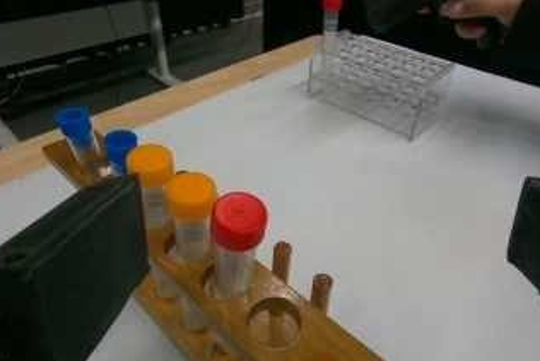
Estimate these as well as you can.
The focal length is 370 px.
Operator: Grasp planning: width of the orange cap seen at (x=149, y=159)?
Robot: 2.0 centimeters
